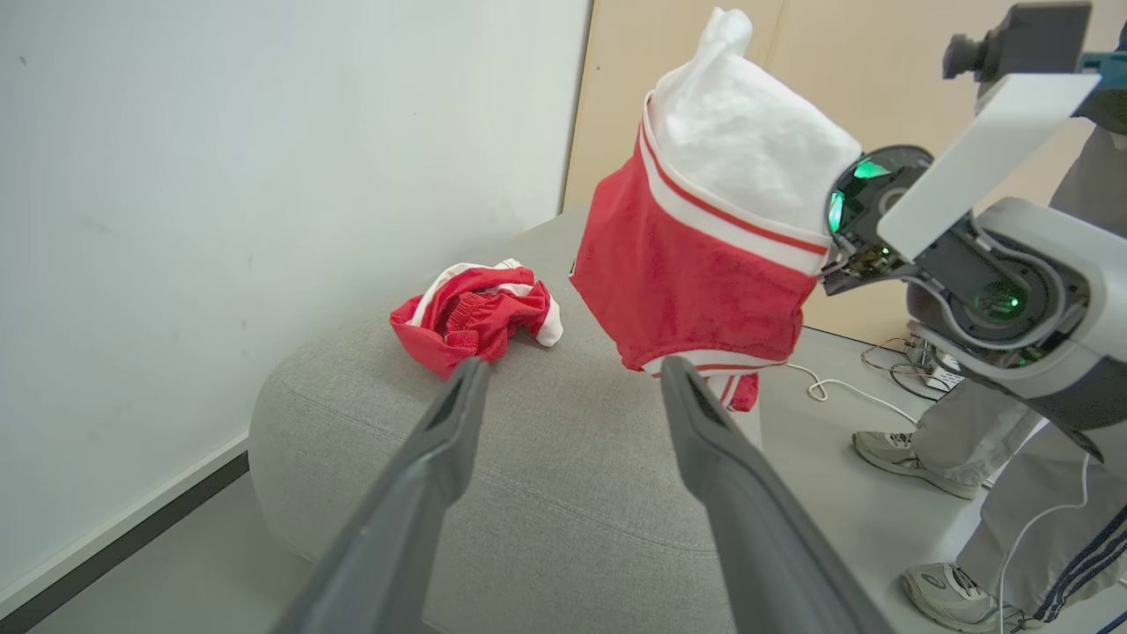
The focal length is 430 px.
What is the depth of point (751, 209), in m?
0.198
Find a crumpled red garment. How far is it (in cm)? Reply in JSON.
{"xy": [475, 318], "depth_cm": 46.0}
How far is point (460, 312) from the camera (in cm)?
46.0
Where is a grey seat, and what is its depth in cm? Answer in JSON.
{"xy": [545, 493], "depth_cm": 37.9}
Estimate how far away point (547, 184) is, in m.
1.561
